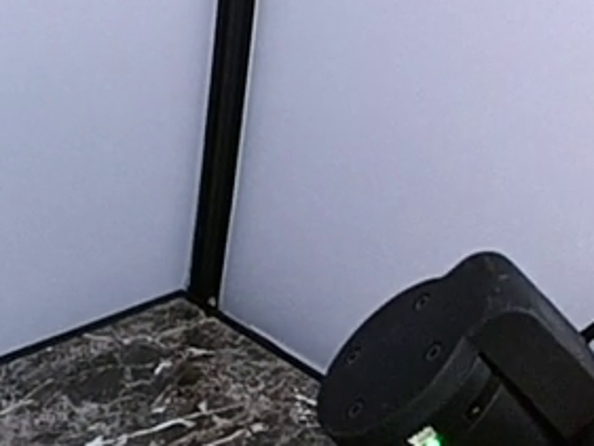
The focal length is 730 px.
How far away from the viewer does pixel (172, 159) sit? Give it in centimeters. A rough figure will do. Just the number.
80
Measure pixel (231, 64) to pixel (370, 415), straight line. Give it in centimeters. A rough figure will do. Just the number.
66
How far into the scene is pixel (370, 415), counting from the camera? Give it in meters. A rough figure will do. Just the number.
0.19
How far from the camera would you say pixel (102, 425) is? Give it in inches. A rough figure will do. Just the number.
24
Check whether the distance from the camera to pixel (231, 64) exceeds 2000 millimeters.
no
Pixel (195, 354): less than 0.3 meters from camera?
no
